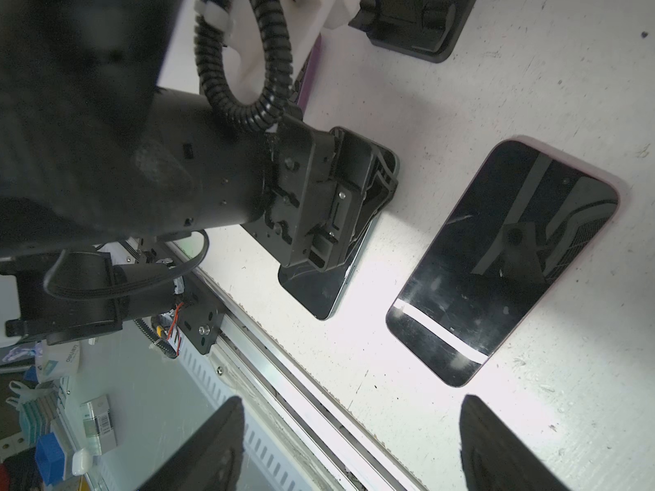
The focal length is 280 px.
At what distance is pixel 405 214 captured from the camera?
20.5 centimetres

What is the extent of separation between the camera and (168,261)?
0.376 meters

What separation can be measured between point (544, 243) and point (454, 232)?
0.050m

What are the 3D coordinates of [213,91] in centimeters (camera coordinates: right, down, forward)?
(-4.7, -6.0, 12.1)

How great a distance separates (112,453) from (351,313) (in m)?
0.615

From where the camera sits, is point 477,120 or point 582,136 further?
point 477,120

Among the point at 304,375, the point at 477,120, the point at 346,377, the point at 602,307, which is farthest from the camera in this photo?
the point at 304,375

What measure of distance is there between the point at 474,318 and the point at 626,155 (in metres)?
0.116

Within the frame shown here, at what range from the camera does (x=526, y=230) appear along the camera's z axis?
0.531 ft

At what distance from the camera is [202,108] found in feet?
0.401

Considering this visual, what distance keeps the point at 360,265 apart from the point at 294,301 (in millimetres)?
81

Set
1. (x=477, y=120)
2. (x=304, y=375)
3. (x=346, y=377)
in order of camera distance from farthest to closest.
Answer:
(x=304, y=375)
(x=346, y=377)
(x=477, y=120)

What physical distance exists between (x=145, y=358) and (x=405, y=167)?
0.472m

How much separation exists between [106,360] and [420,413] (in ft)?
1.909

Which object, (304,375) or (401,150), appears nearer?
(401,150)

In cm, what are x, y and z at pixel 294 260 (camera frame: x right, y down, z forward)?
(-1.7, 0.8, 15.3)

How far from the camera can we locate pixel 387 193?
0.652 ft

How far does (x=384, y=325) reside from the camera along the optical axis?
218 mm

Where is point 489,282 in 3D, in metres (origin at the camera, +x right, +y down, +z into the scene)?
(0.106, 0.022, 0.173)

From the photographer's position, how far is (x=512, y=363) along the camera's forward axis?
0.169 metres

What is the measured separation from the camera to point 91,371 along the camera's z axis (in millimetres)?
568

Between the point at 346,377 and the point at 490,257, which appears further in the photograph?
the point at 346,377

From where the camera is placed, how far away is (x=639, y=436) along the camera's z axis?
0.135 meters
